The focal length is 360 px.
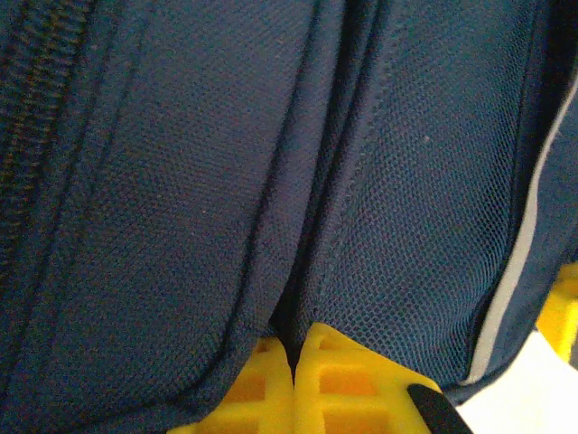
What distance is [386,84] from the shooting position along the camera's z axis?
0.08 meters

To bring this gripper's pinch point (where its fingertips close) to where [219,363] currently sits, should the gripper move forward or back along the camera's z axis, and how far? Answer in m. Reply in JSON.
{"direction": "back", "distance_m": 0.025}

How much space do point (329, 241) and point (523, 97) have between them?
85 millimetres

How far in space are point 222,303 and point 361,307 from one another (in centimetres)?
4.0

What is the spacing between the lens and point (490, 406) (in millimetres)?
293

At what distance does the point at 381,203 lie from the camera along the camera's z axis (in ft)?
0.31

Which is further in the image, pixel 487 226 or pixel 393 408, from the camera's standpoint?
pixel 487 226

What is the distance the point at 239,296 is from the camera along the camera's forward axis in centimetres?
7.3

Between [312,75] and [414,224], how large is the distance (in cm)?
5.0

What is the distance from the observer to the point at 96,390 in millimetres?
61

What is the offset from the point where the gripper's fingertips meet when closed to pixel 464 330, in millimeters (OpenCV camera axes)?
(57, 3, 25)

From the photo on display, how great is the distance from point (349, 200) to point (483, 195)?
0.180 ft

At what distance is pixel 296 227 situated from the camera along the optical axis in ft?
0.25

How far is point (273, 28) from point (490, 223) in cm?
8.9

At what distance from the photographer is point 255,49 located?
69mm

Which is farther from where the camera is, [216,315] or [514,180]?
[514,180]

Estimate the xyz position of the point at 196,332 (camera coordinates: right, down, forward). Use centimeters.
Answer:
(-1.8, 2.2, 6.9)

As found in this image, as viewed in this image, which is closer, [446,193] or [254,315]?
[254,315]

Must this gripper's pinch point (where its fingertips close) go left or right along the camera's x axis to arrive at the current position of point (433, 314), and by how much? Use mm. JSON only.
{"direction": "right", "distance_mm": 41}

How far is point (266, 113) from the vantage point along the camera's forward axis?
0.237 ft

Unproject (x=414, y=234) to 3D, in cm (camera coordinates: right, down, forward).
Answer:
(3.5, 0.5, 10.0)

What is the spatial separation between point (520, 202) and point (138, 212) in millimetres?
118

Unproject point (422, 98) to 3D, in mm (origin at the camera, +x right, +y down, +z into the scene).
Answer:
(34, -31, 92)

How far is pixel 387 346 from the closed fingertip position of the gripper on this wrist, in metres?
0.03

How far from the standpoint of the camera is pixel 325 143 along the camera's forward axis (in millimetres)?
81
